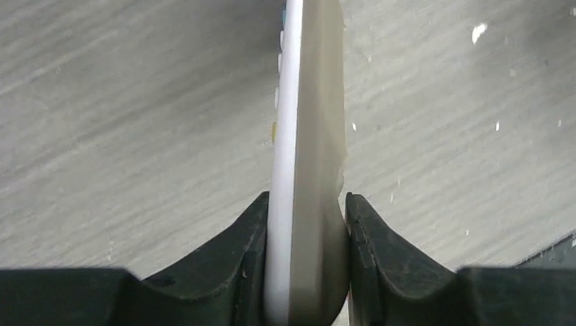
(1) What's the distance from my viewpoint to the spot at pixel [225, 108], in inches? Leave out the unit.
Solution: 8.0
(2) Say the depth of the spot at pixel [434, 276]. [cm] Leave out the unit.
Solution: 7.5
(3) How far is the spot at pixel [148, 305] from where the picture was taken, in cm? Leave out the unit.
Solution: 4.3
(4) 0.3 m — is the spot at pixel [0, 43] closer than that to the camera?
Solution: Yes.
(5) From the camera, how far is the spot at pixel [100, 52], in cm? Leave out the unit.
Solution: 17.9
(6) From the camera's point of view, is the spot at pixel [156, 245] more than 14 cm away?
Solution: Yes.
